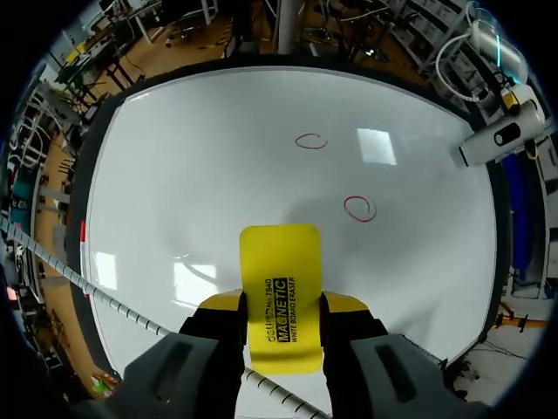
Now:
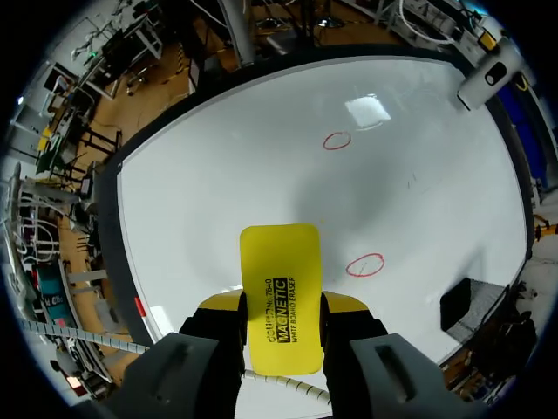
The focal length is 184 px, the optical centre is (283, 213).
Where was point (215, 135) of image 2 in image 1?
[206, 102]
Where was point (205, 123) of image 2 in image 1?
[204, 89]
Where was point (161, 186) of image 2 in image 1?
[144, 129]
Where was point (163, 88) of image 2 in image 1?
[198, 53]
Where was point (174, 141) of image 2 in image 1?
[173, 95]
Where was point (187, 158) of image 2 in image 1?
[175, 113]
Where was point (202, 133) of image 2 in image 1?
[197, 97]
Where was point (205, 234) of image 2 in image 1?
[157, 183]
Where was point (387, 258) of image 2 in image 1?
hidden
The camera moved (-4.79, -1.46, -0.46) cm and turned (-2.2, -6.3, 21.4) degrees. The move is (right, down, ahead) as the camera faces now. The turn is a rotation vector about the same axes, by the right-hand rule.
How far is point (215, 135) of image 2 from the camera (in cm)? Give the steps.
Match in image 1: (206, 102)
Lens distortion: too large to triangulate
Estimated depth ≈ 23.3 cm
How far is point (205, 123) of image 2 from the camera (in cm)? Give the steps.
Match in image 1: (204, 89)
Lens distortion: too large to triangulate
Estimated depth ≈ 23.8 cm
